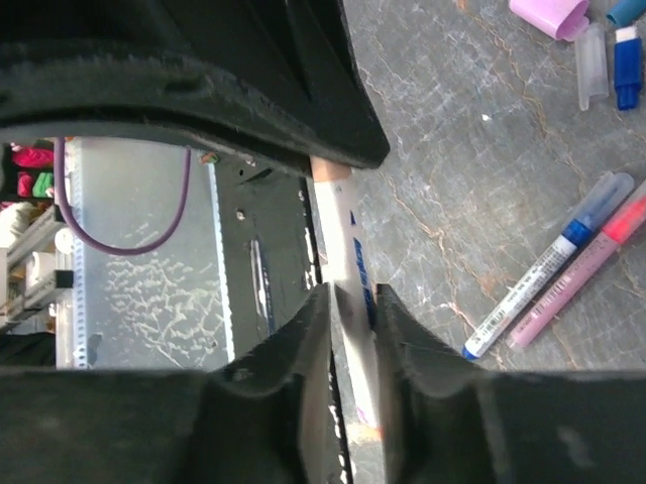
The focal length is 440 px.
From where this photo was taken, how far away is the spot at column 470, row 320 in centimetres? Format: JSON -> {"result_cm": 26.8}
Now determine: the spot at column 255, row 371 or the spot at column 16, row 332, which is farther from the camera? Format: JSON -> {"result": "spot at column 16, row 332"}
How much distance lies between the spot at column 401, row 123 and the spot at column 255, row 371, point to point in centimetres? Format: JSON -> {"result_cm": 27.2}
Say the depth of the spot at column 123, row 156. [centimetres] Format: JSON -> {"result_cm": 62.4}
